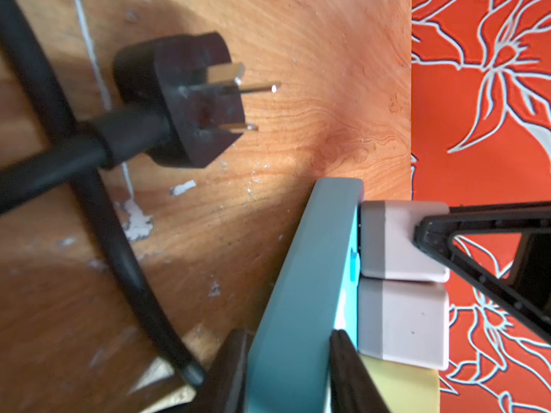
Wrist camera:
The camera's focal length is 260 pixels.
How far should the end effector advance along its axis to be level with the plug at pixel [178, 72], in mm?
12 millimetres
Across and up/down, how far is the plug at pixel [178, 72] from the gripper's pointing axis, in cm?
left by 2.8 centimetres and up by 8.4 centimetres
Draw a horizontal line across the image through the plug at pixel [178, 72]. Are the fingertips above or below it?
below
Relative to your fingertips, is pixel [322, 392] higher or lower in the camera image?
lower
